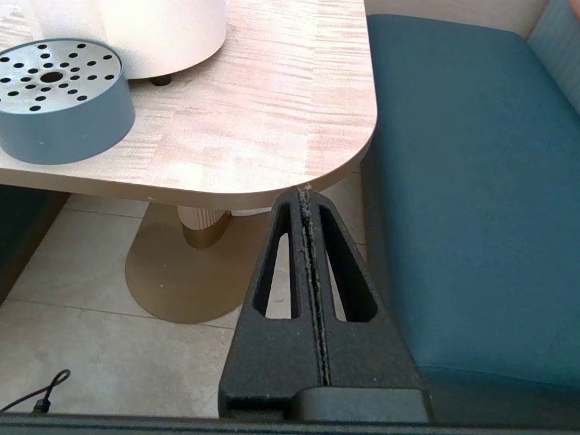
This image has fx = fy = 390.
Question: distance camera the spot at (x=116, y=185)
Measure in metres. Round it. Digits only.
Answer: 0.31

Question: From where this photo was taken, how far away is the spot at (x=161, y=255), in metres? Round it. Digits only.
Answer: 1.08

Question: Judging from the image, how far is the spot at (x=560, y=90) from the spot at (x=390, y=114), in metres? Round it. Digits only.
Answer: 0.51

Question: Give me the range from the camera to the spot at (x=44, y=137). Measure in metres. Round it. Digits only.
Answer: 0.28

Question: Depth of the spot at (x=560, y=90) from the viewer, in metres? Round it. Digits only.
Answer: 1.07

Question: What's nearer the camera in this picture, the spot at (x=390, y=114) or the spot at (x=175, y=113)?
Answer: spot at (x=175, y=113)

Question: the depth at the spot at (x=384, y=156), in metres? Round it. Digits only.
Answer: 0.85

Question: Now find how far the spot at (x=161, y=255) is from the spot at (x=116, y=185). Measure in metres. Round it. Digits only.
Answer: 0.81

